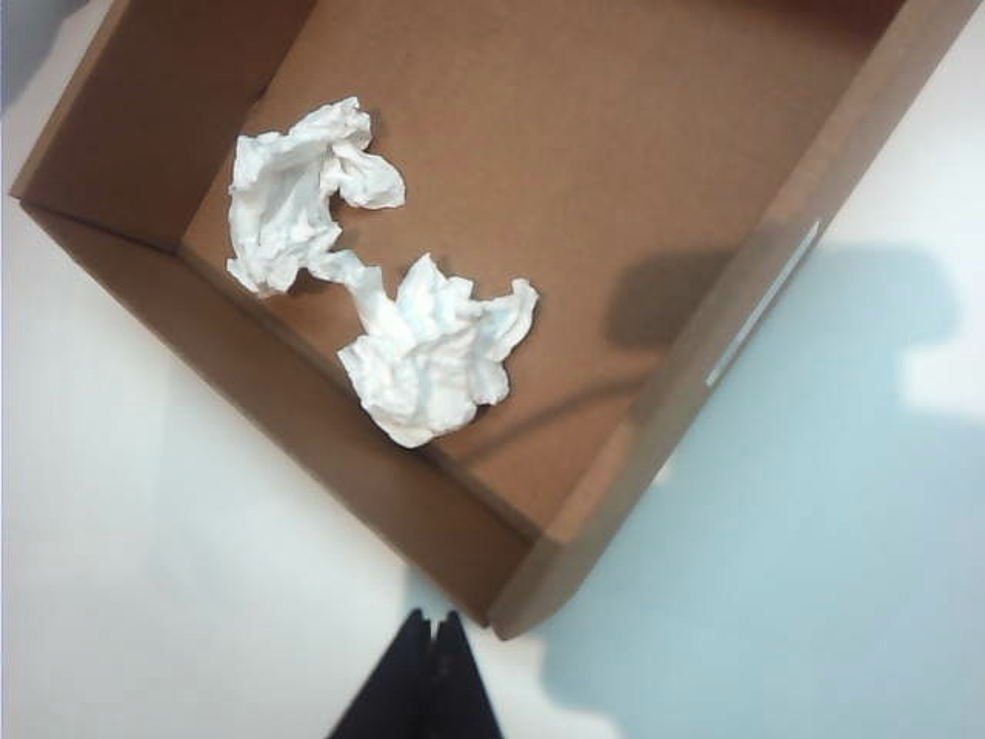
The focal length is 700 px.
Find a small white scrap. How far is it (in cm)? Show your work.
Position in the image: (288, 173)
Endpoints: (231, 230), (372, 154)
Apparent size = sqrt((372 - 231)^2 + (230 - 154)^2) = 160 px
Physical size ≈ 5.1 cm
Distance = focal length * physical size / apparent size = 700 * 5.1 / 160 = 22.3 cm
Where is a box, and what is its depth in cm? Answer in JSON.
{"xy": [644, 157], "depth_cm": 20.4}
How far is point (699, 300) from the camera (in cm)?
19.3
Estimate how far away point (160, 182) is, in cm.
24.8
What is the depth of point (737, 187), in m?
0.193
